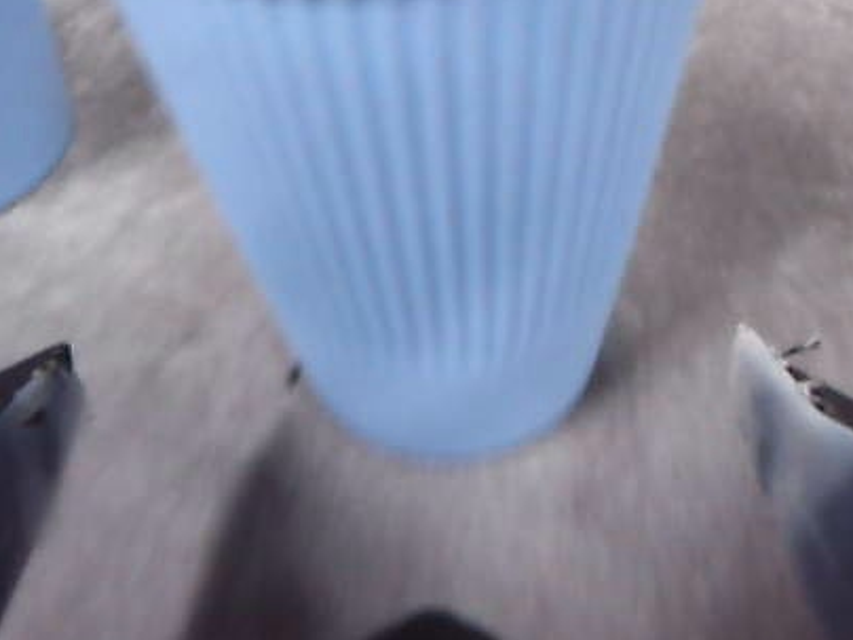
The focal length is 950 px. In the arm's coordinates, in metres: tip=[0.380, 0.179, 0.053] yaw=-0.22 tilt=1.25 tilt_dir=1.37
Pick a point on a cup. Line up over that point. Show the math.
Cup: at (414, 87)
Going straight down, the gripper lands at: (417, 372)
Offset right in the picture: about 0.002 m
Offset up in the picture: about -0.010 m (measured in the arm's xy plane; from this camera angle, the point appears above the landing spot)
Picture right, in the arm's axes = (cos(yaw), sin(yaw)) = (cos(-0.22), sin(-0.22)) = (0.976, -0.218)
Picture up, in the arm's axes = (-sin(yaw), cos(yaw)) = (0.218, 0.976)
Move = offset right * picture right + offset up * picture up = 0.002 * (0.976, -0.218) + (-0.010) * (0.218, 0.976) = (0.000, -0.010) m
Target = tip + move = (0.380, 0.179) + (0.000, -0.010) = (0.380, 0.169) m
Length of the move = sqrt(0.000^2 + (-0.010)^2) = 0.010 m
Lined up before moving (within 0.02 m)? 0.010 < 0.02, so yes
